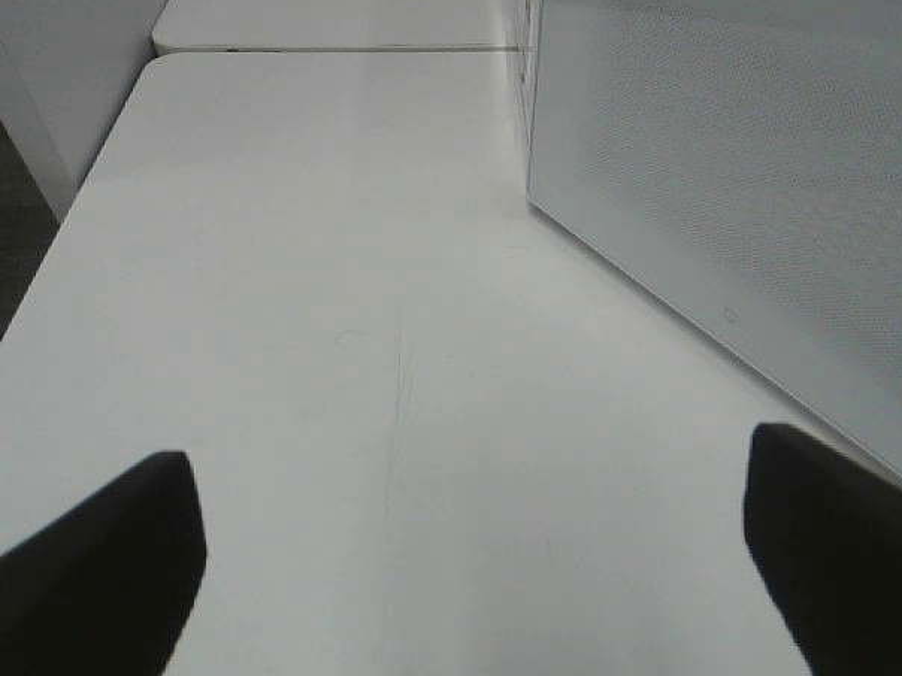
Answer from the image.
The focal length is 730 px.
Along the tool axis, the microwave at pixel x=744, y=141 sits beyond the tool tip by 27.7 cm.
Looking through the wrist camera, the vertical separation between the gripper's forward line and the microwave is 1.9 cm up.
Seen from the wrist camera, the microwave is offset from the fingertips by 14.0 cm right.
